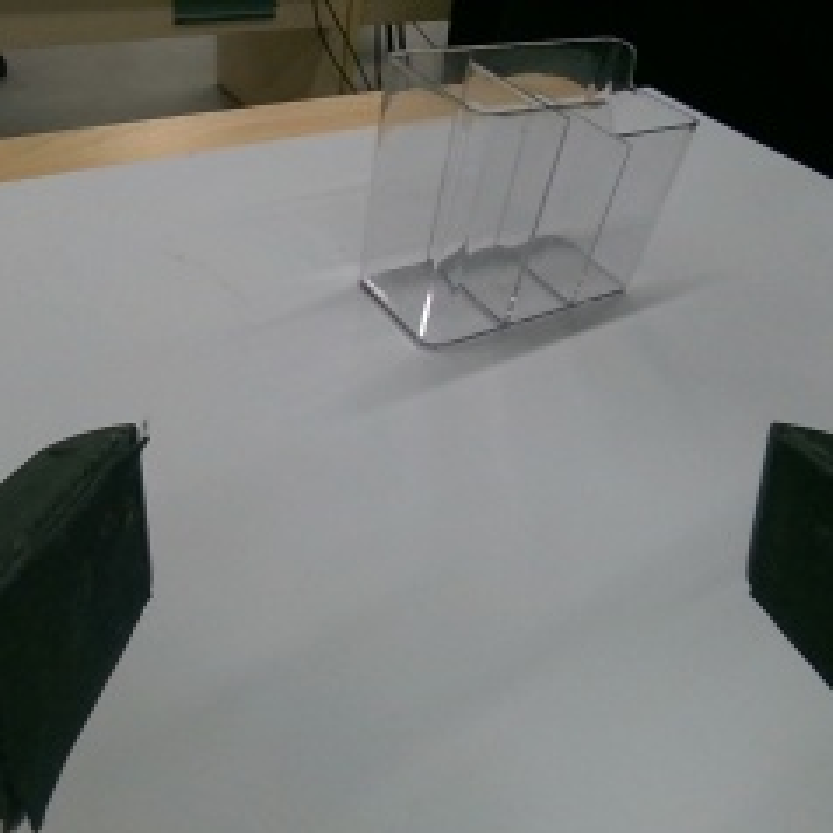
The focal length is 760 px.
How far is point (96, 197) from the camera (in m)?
0.377
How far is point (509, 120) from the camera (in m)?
0.256
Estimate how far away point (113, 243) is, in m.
0.349
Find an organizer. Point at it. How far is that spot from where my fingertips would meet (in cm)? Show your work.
Where the fingertips would meet: pixel (436, 470), depth ≈ 11.4 cm
Organizer: pixel (526, 148), depth ≈ 27.0 cm
Forward = object depth - fingertip depth = 27.0 - 11.4 = 15.6 cm
Right of the fingertips ≈ 4.6 cm
Down from the fingertips ≈ -10.4 cm
Straight-line distance = sqrt(forward^2 + right^2 + down^2) = sqrt(15.6^2 + 4.6^2 + (-10.4)^2) = 19.3 cm
